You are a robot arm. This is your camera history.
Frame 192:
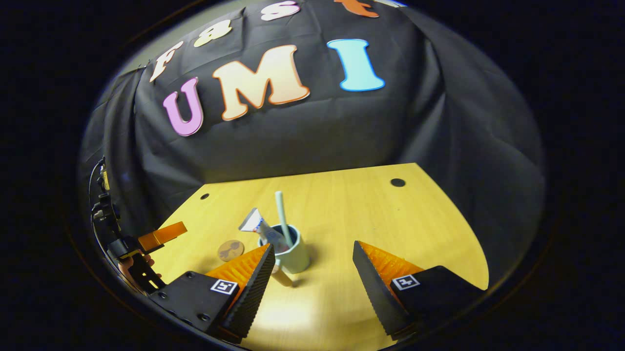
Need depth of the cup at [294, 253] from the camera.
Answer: From the viewpoint of this photo, the cup at [294, 253] is 8.9 inches away.
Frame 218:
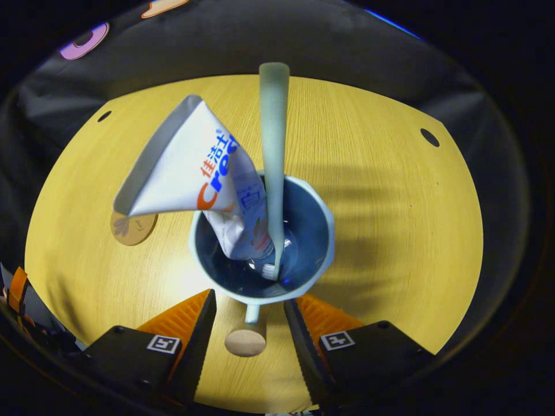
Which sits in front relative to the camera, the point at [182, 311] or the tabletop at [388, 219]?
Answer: Of the point at [182, 311] and the tabletop at [388, 219], the one in front from the camera's view is the point at [182, 311].
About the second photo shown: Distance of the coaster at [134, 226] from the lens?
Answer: The coaster at [134, 226] is at a depth of 6.9 inches.
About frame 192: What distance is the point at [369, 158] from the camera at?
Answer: The point at [369, 158] is at a depth of 24.6 inches.
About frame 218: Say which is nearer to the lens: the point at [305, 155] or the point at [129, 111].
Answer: Of the point at [305, 155] and the point at [129, 111], the lower depth value goes to the point at [305, 155].
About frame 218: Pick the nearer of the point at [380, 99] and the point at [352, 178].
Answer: Of the point at [352, 178] and the point at [380, 99], the one nearer the lens is the point at [352, 178].
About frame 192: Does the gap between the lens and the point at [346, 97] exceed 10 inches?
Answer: yes
